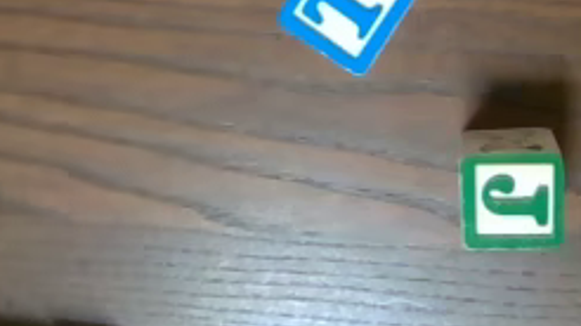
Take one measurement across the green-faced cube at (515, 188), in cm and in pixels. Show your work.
Real size ≈ 3.0 cm
Edge pixels: (461, 188), (563, 188)
Size in the image = 563 − 461 = 102 px
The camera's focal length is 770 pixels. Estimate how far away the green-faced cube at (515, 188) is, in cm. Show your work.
Depth = focal length × real size ÷ size in the image = 770 × 3.0 ÷ 102 = 22.6 cm
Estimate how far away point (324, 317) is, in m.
0.281
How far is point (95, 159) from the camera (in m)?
0.275
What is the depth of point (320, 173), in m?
0.265
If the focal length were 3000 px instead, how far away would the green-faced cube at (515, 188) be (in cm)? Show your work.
Depth = focal length × real size ÷ size in the image = 3000 × 3.0 ÷ 102 = 88.2 cm
